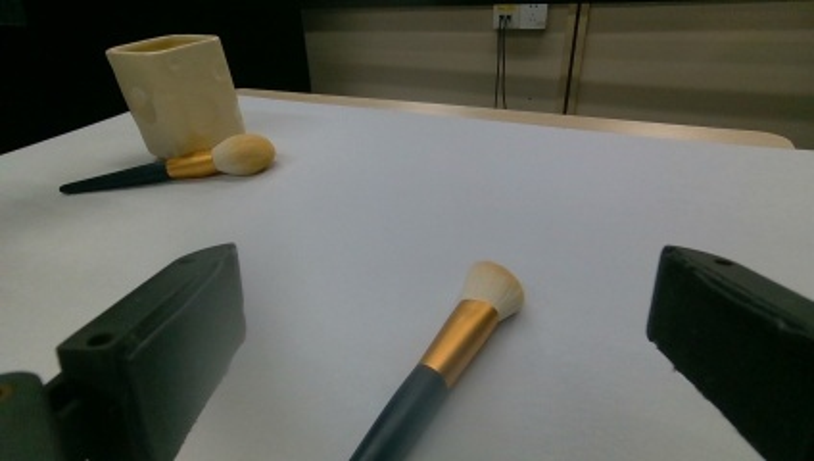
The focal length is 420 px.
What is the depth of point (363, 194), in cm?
33.8
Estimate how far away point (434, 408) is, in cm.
17.1
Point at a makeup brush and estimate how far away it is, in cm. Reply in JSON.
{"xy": [490, 302], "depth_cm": 20.5}
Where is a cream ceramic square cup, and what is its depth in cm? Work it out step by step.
Location: (171, 68)
Edge pixels: (130, 107), (231, 77)
Span in pixels = sqrt((231 - 130)**2 + (107 - 77)**2) = 105 px
Real span ~ 9.6 cm
Depth = focal length * real span / span in pixels = 420 * 9.6 / 105 = 38.4 cm
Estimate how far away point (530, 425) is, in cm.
16.9
